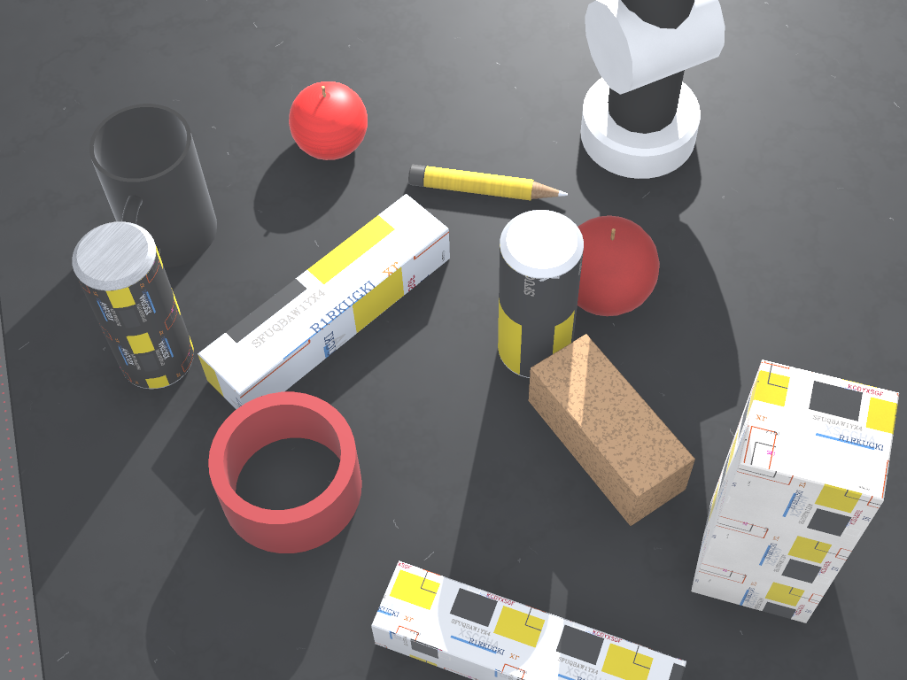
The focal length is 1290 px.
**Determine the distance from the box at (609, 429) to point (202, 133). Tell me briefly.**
Estimated: 42.8 cm.

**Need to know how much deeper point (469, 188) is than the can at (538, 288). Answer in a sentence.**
The gap is 17.9 cm.

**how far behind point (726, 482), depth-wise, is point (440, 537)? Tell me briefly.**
Roughly 11.2 cm farther from the camera.

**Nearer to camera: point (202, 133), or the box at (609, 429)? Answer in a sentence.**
The box at (609, 429) is nearer.

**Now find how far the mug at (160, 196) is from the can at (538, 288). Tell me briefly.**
Around 28.1 cm, point to point.

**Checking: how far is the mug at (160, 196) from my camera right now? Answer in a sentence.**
That's 90.1 cm.

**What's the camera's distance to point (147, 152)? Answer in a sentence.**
It's 96.0 cm away.

